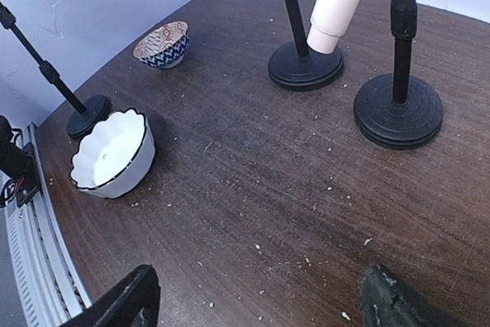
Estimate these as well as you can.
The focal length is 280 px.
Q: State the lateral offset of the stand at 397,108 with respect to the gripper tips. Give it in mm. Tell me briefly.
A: Should be 156 mm to the right.
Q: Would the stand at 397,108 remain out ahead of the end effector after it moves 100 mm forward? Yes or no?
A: yes
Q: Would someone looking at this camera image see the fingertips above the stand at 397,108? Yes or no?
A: No.
